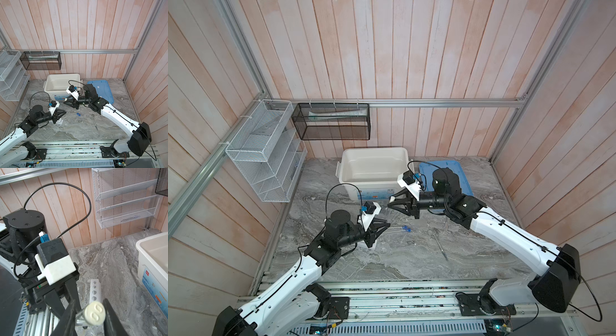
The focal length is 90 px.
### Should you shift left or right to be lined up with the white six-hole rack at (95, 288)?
right

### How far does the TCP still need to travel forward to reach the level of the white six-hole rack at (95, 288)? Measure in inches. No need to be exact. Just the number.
8

